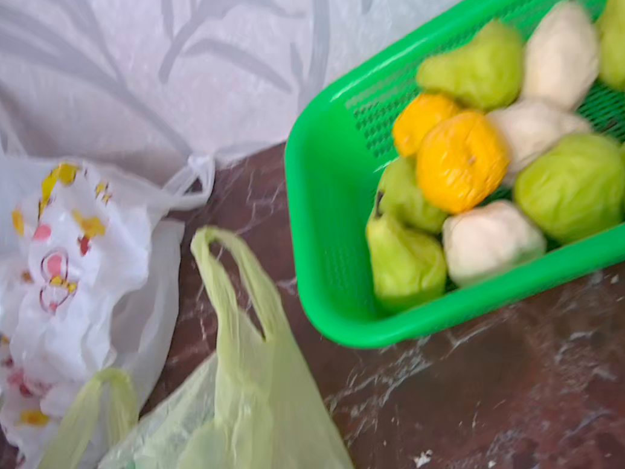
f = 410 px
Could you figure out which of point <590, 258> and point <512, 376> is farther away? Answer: point <512, 376>
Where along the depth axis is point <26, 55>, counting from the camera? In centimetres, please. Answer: 58
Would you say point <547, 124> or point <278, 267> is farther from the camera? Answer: point <278, 267>
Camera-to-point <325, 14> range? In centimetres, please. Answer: 49
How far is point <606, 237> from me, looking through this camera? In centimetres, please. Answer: 22
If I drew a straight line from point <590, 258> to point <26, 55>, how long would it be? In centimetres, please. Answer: 67
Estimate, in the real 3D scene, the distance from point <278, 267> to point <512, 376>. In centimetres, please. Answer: 28
